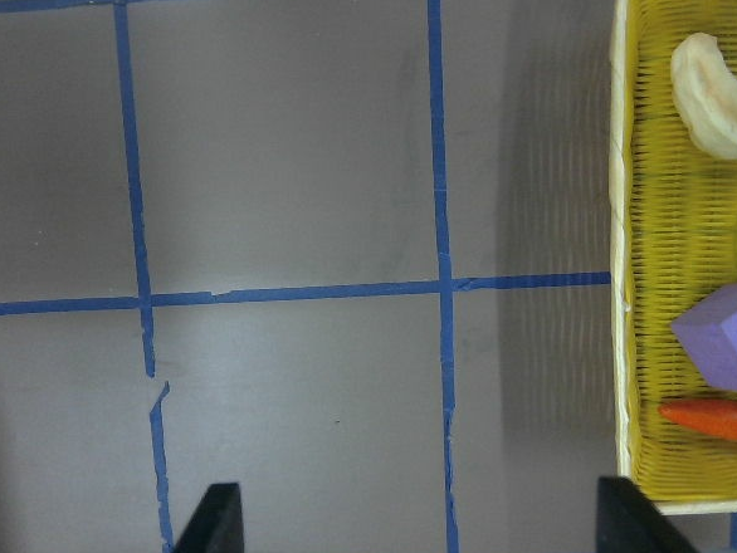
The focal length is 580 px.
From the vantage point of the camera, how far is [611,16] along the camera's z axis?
43.8cm

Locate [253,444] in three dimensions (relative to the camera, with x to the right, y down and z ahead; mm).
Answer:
(-95, 139, 481)

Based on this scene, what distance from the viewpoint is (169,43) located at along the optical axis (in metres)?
0.451

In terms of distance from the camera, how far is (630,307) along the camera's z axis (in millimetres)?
433

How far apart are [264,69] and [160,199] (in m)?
0.130

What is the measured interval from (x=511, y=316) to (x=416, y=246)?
0.093 m

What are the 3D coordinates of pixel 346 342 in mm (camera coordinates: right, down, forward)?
(-18, 53, 470)

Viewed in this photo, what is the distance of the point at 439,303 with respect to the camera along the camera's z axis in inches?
18.27

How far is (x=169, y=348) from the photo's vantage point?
1.561ft

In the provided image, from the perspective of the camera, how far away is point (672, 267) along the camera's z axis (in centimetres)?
44.8

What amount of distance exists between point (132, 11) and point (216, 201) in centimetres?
15.7

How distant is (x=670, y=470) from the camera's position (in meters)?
0.427

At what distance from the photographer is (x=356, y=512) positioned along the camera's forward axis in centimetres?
48.4

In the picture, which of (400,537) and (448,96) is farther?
(400,537)

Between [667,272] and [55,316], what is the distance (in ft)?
1.598

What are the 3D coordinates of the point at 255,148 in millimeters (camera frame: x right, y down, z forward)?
(-88, -100, 457)

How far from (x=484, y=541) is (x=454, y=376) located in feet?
0.469

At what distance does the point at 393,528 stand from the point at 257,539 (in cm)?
11.5

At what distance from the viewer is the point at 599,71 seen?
1.452 feet

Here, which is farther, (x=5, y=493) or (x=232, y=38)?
(x=5, y=493)
